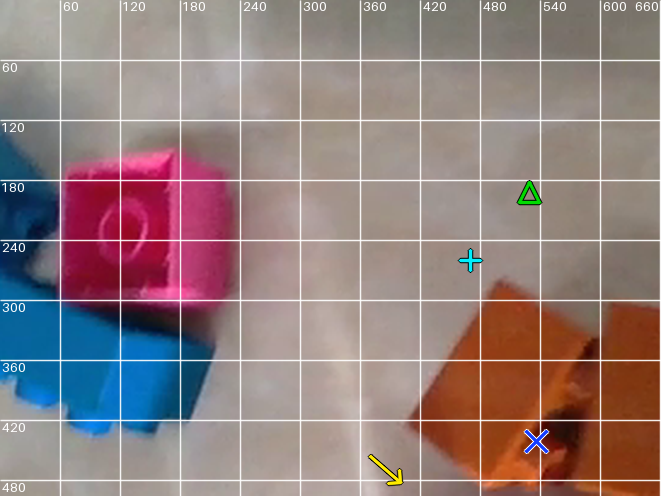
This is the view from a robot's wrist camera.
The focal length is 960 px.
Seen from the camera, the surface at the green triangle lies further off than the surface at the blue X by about 3.7 centimetres.
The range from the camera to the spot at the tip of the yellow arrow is 19.9 centimetres.
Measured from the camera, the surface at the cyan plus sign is 20.0 centimetres away.
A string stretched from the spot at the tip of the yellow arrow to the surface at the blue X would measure 4.7 centimetres.
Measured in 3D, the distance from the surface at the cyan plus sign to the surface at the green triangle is 1.9 centimetres.
